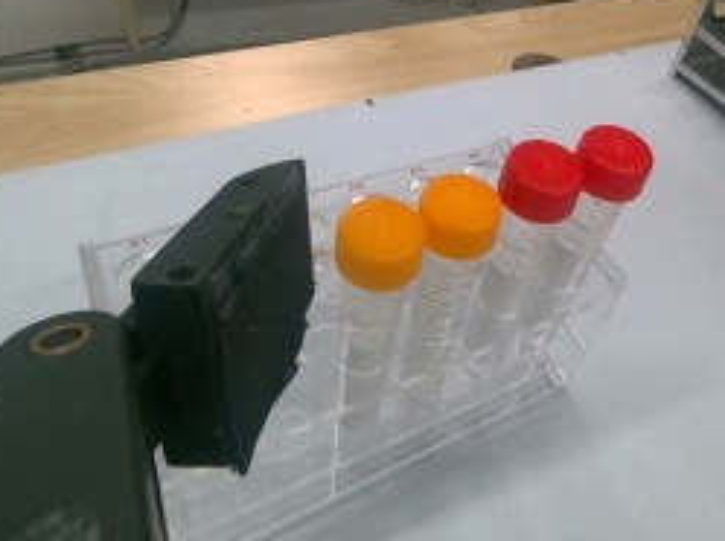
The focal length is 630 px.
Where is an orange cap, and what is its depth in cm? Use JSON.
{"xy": [377, 254], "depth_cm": 14.1}
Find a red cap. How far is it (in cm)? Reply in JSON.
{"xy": [540, 178], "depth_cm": 15.8}
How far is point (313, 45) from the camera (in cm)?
44.5
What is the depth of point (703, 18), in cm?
42.1
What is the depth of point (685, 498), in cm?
23.7
